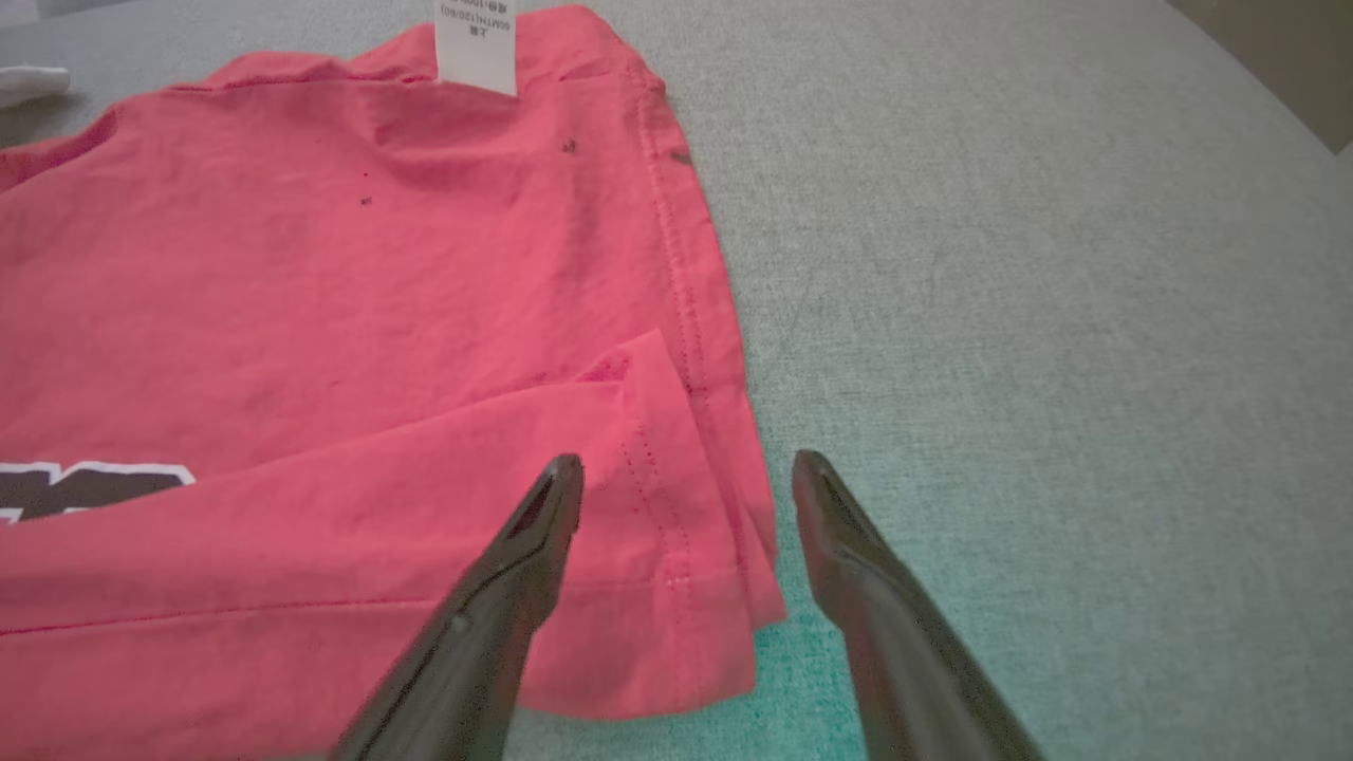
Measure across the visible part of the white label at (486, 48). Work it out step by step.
True size ≈ 2.5 cm
Opposite edges: (436, 48), (515, 48)
Size in the image = 515 - 436 = 79 px
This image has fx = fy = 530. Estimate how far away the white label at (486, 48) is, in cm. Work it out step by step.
Depth = focal length * true size / size in the image = 530 * 2.5 / 79 = 16.8 cm
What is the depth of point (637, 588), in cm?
11.1
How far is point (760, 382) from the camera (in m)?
0.155
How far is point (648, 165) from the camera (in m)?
0.175
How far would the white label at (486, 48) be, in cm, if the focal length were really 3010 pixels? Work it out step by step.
Depth = focal length * true size / size in the image = 3010 * 2.5 / 79 = 95.3 cm
